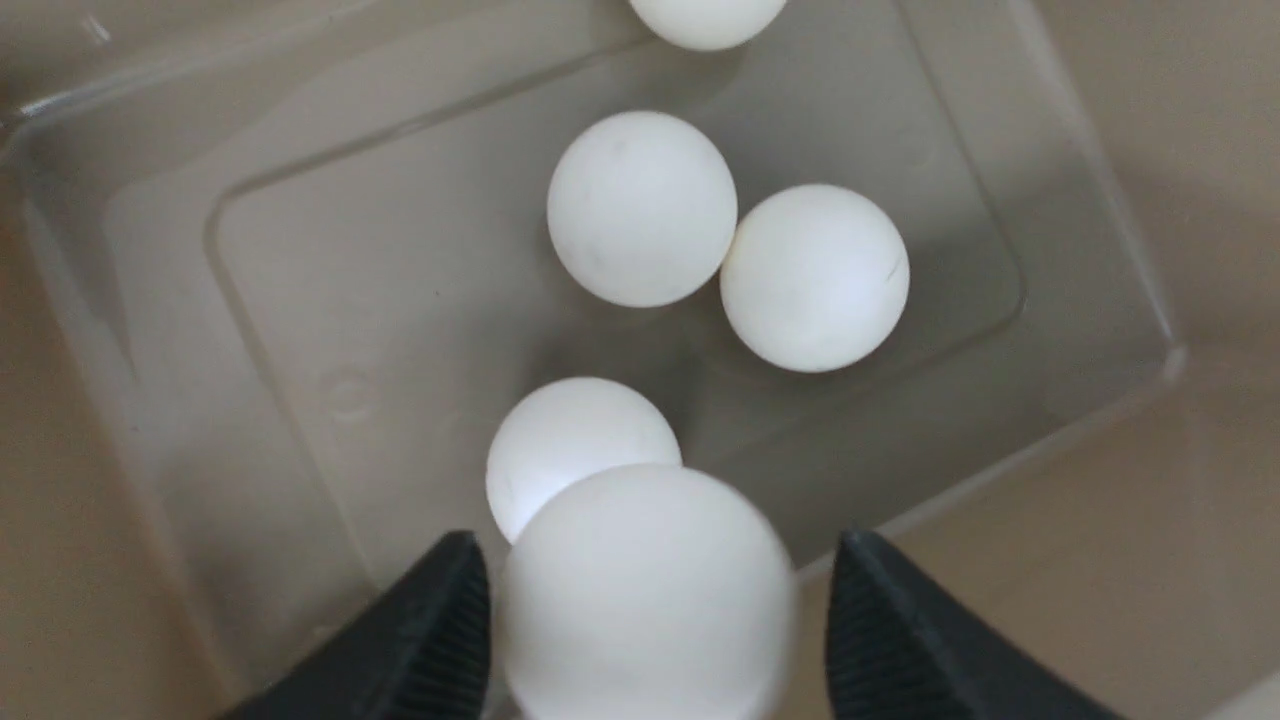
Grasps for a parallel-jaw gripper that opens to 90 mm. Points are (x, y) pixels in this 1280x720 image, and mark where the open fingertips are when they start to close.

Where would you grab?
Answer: [[673, 379], [744, 140]]

